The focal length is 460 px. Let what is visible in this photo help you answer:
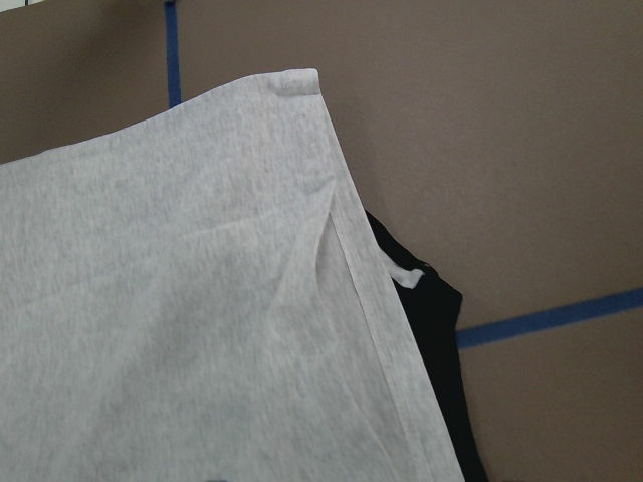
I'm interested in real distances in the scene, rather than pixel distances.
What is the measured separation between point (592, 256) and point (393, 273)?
0.367 ft

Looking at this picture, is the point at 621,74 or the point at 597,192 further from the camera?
the point at 621,74

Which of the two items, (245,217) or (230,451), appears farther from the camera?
(245,217)

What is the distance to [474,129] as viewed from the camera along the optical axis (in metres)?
0.314

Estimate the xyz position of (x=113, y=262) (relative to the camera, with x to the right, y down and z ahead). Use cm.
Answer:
(-13.1, 1.4, 29.1)

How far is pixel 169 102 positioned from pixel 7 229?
14.6 cm

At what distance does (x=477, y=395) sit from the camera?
23.7 cm

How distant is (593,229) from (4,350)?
353 mm

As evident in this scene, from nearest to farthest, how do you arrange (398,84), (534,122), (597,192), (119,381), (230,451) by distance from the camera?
1. (230,451)
2. (119,381)
3. (597,192)
4. (534,122)
5. (398,84)

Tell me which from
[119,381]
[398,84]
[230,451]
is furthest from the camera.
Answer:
[398,84]

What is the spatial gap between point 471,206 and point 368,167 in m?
0.072

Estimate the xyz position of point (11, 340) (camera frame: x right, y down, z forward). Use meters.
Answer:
(-0.186, 0.061, 0.276)

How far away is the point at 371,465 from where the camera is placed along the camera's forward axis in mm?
223

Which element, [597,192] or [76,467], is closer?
[76,467]

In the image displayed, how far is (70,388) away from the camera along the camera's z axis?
0.260 m

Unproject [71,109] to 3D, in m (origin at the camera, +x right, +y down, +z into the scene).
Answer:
(-0.202, -0.105, 0.374)

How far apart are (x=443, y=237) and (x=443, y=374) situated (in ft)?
0.267

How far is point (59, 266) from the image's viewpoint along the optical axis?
0.967 ft

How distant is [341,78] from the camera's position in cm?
35.1

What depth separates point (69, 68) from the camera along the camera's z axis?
397 mm

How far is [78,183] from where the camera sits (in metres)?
0.320

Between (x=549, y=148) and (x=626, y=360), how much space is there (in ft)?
0.450

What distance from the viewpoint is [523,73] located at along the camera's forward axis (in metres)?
0.330
